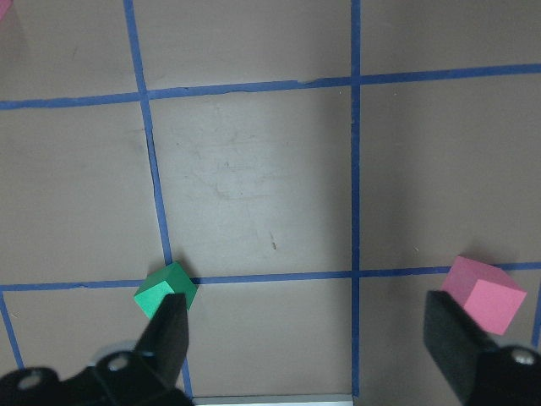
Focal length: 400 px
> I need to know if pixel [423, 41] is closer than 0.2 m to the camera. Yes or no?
no
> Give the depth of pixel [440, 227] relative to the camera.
0.481 m
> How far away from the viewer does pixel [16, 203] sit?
0.488 m
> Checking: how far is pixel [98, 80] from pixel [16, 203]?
0.190 m
